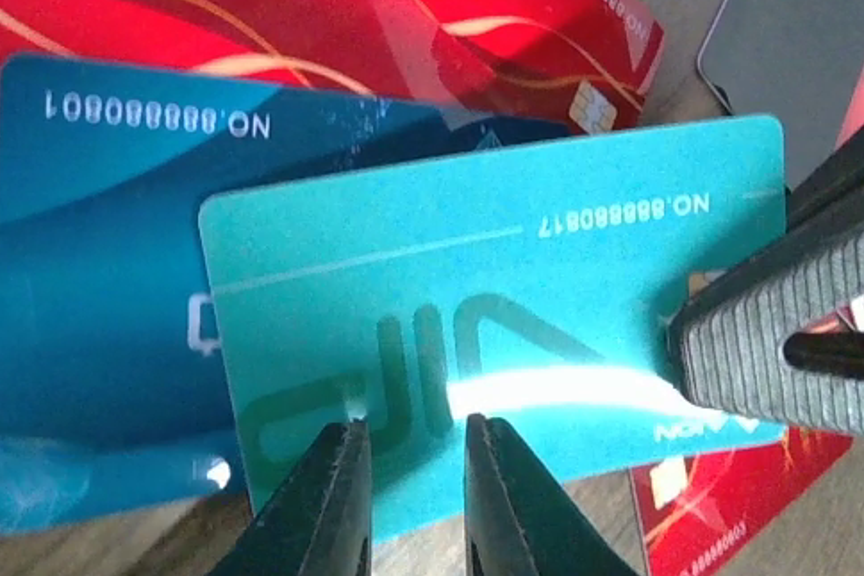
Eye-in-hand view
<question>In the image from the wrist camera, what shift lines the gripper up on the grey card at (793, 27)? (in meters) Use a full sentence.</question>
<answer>Lining the jaws up with the grey card at (793, 27) requires a translation of 0.09 metres to the right and 0.04 metres up.</answer>
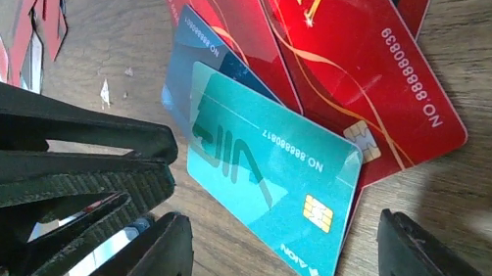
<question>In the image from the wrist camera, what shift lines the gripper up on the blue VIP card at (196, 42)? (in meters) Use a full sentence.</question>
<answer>Lining the jaws up with the blue VIP card at (196, 42) requires a translation of 0.04 metres to the left and 0.03 metres up.</answer>
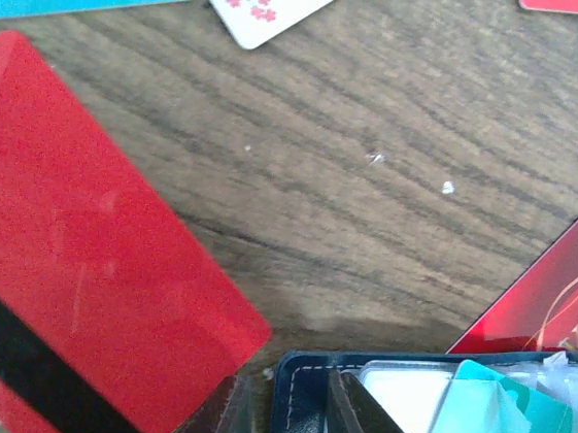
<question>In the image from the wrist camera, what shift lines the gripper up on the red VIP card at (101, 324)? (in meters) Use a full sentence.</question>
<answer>Lining the jaws up with the red VIP card at (101, 324) requires a translation of 0.04 metres to the left and 0.02 metres up.</answer>
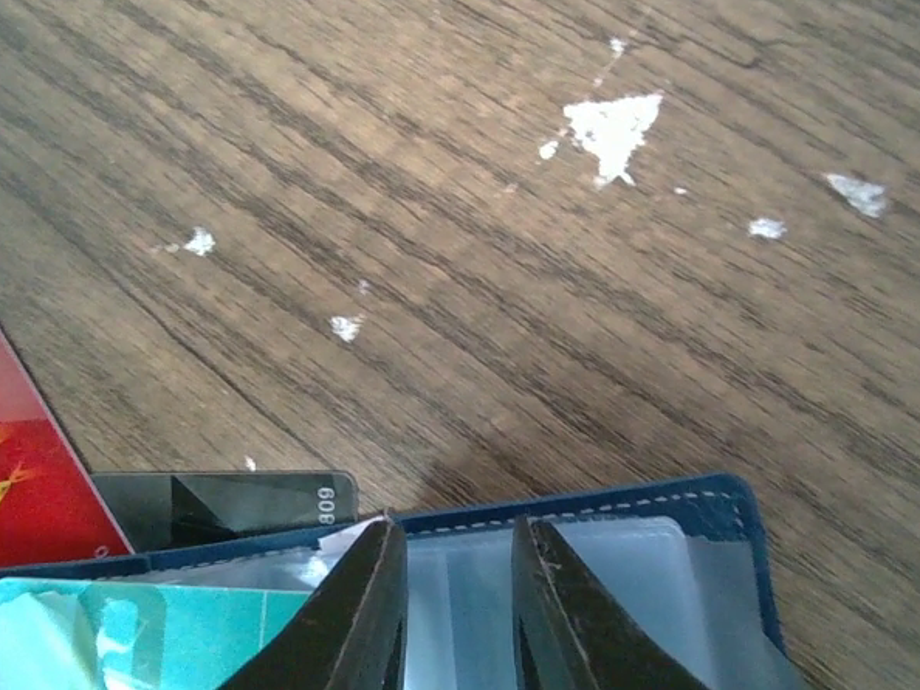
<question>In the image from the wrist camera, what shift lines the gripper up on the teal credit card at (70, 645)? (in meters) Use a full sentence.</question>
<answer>Lining the jaws up with the teal credit card at (70, 645) requires a translation of 0.06 metres to the left and 0.01 metres down.</answer>
